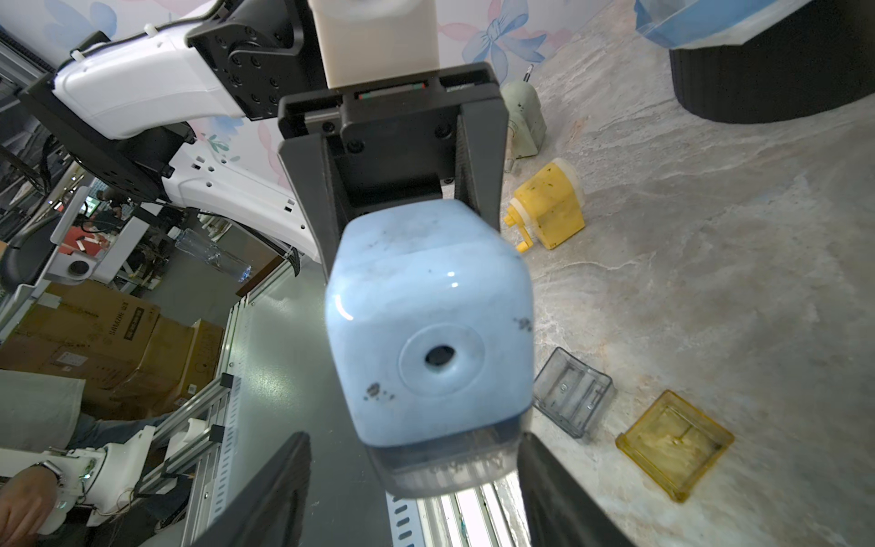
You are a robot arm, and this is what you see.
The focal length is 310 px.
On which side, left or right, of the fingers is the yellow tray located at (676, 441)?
right
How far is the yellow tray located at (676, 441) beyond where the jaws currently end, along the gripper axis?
10.2 cm
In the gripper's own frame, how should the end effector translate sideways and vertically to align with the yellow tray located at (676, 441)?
right: 20.5 cm and down: 13.3 cm
